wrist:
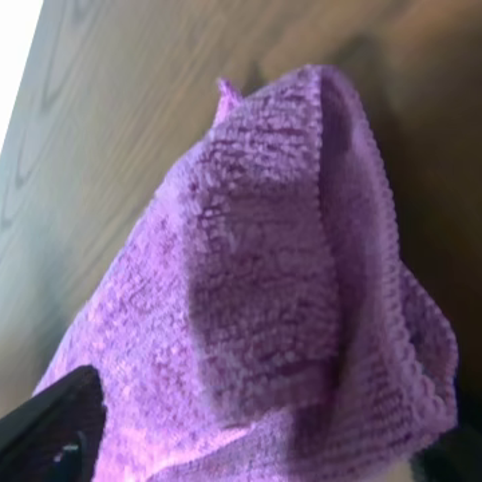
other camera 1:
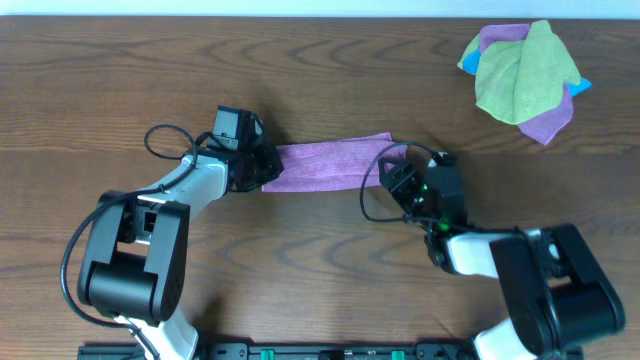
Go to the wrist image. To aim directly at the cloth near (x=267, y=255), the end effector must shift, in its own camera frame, up.
